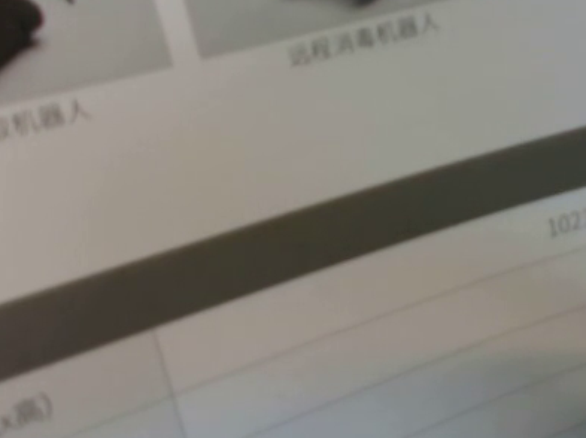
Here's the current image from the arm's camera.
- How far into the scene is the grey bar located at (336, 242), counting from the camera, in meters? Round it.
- 0.10 meters
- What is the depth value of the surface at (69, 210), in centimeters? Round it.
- 10 centimeters
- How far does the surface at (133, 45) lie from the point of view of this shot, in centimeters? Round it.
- 10 centimeters
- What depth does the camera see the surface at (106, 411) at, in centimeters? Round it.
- 10 centimeters
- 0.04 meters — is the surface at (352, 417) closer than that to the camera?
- no
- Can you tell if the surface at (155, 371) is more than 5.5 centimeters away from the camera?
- yes
